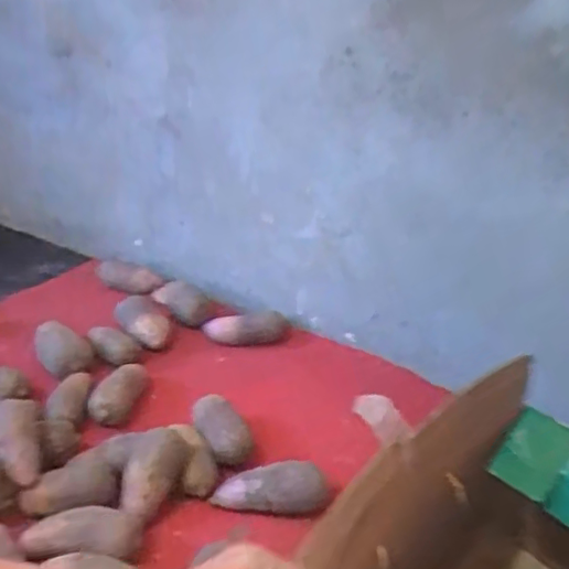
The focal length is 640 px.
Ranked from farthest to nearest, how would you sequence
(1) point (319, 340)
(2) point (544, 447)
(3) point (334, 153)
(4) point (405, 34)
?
(1) point (319, 340) → (3) point (334, 153) → (4) point (405, 34) → (2) point (544, 447)

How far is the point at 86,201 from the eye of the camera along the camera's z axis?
5.022 feet

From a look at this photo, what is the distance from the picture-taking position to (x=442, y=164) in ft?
3.559

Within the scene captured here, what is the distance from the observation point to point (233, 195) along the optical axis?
1325 millimetres

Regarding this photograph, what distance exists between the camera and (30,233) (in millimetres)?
1591

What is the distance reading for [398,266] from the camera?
122.9cm

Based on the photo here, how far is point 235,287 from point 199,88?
41.9 centimetres

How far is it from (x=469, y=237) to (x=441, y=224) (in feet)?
0.177

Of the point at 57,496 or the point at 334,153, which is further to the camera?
the point at 334,153

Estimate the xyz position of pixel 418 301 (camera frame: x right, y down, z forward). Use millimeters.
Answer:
(262, 33, 1243)

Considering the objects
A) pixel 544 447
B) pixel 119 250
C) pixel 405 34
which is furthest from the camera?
pixel 119 250

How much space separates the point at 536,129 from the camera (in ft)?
3.207

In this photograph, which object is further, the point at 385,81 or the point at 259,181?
the point at 259,181

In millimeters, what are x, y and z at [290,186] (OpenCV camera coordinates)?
(12, -196, 1283)

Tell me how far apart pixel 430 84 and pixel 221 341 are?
2.079 ft

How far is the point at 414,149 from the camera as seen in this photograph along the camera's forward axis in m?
1.100

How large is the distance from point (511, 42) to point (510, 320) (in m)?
0.475

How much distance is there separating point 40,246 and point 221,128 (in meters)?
0.626

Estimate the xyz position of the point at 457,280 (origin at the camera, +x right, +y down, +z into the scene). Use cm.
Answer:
(32.1, -0.7, 118.3)

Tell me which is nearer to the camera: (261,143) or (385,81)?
(385,81)

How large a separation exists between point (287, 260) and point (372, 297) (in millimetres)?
189

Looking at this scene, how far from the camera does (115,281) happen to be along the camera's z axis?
4.491 feet

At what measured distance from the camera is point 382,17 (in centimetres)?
103.5
